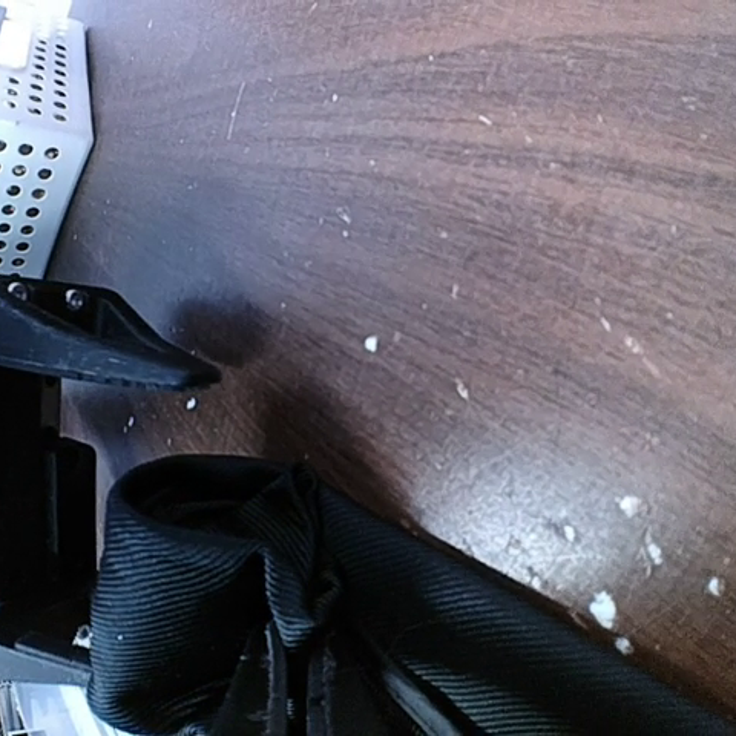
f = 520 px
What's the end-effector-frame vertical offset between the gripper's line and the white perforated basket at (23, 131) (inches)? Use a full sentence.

In the wrist camera image, the vertical offset of the white perforated basket from the gripper's pointing line is 4.2 inches up.

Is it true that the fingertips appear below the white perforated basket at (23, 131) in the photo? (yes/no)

Yes.

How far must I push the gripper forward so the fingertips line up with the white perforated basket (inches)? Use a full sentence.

The gripper's remaining advance to be level with the white perforated basket is 7.9 inches.

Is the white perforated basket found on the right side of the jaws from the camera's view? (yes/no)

No

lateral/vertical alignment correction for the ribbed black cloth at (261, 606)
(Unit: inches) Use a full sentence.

The alignment correction needed for the ribbed black cloth in the gripper's frame is 0.3 inches left and 0.6 inches up.

